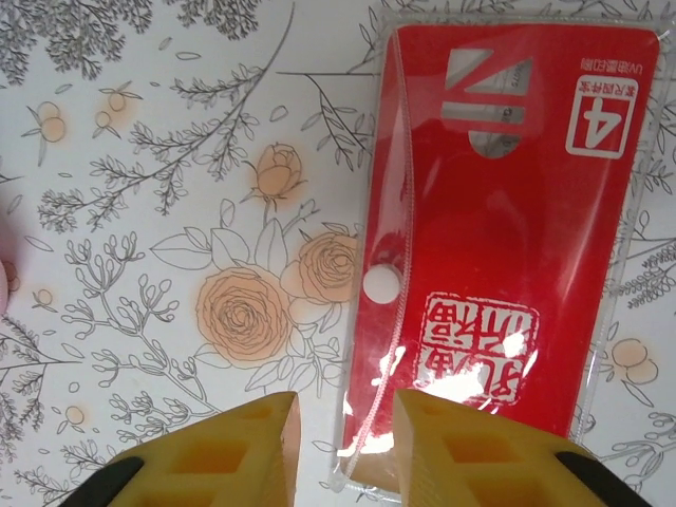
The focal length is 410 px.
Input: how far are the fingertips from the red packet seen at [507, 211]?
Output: About 8.0 centimetres straight-line.
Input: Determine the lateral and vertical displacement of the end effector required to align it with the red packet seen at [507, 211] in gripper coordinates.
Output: You'd move 5.2 centimetres to the right and 2.9 centimetres up.
